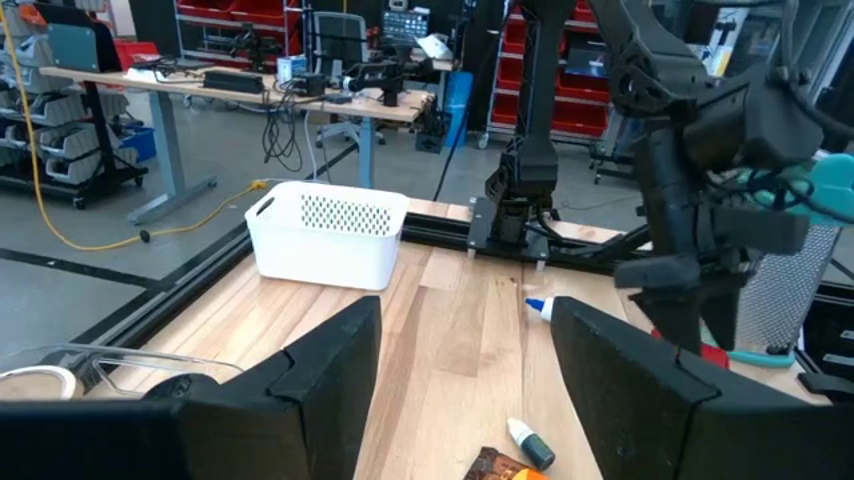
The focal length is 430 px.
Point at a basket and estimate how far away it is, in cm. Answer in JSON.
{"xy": [307, 234], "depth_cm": 52.4}
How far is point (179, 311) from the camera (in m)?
0.489
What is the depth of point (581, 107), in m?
3.977
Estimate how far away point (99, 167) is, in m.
2.511
